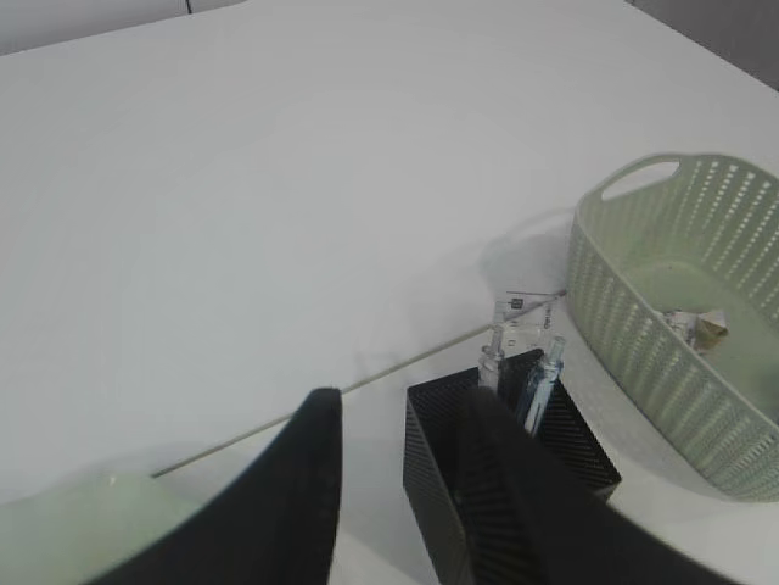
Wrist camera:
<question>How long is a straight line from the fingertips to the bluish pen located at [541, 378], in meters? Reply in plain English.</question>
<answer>Straight-line range from the fingertips to the bluish pen located at [541, 378]: 0.169 meters.</answer>
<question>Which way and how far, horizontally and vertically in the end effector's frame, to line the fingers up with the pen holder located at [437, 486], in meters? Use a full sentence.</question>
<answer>The in-plane displacement from the gripper axis to the pen holder located at [437, 486] amounts to 0.018 meters to the right and 0.111 meters down.</answer>
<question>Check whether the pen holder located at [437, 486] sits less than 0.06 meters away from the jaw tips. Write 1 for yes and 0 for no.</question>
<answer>0</answer>
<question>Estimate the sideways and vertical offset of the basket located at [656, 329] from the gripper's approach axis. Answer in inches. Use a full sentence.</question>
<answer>The sideways and vertical offset from the gripper's axis to the basket located at [656, 329] is 5.6 inches to the right and 2.9 inches down.</answer>
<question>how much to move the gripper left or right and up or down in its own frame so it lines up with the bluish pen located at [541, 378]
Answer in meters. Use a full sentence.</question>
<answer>The alignment correction needed for the bluish pen located at [541, 378] in the tool frame is 0.066 meters to the right and 0.071 meters down.</answer>
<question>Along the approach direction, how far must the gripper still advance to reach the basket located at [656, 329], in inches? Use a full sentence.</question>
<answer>The fingertips would draw level with the basket located at [656, 329] after a forward move of 7.6 inches.</answer>
